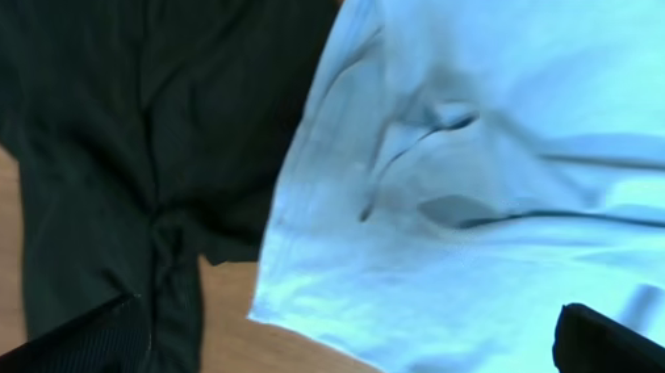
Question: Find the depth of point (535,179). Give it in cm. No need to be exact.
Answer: 24 cm

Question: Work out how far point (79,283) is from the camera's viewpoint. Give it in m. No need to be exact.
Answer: 0.37 m

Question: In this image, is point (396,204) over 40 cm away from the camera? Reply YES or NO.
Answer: NO

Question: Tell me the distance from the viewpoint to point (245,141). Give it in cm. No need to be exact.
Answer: 29 cm

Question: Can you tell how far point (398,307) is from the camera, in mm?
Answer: 292 mm

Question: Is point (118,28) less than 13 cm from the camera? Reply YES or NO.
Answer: NO

